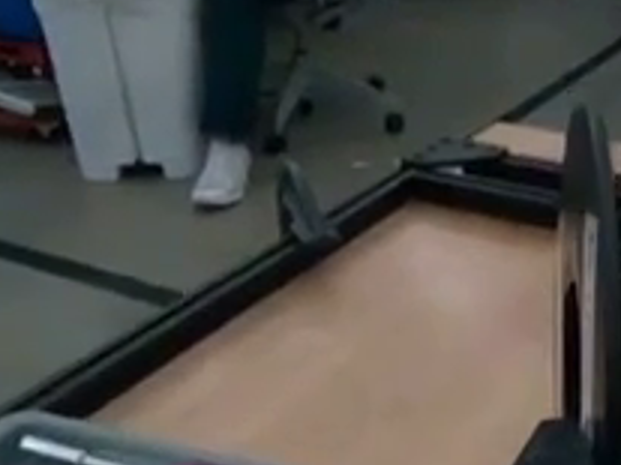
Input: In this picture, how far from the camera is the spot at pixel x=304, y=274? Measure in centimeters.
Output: 62.7 centimeters
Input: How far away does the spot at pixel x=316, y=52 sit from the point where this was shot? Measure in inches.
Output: 141.4 inches
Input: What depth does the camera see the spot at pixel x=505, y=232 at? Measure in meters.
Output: 0.657 meters
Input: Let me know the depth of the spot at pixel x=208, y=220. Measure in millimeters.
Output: 2668 millimeters
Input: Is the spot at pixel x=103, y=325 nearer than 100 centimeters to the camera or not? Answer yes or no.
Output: no
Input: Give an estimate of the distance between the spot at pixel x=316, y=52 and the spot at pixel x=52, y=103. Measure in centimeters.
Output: 90.0 centimeters
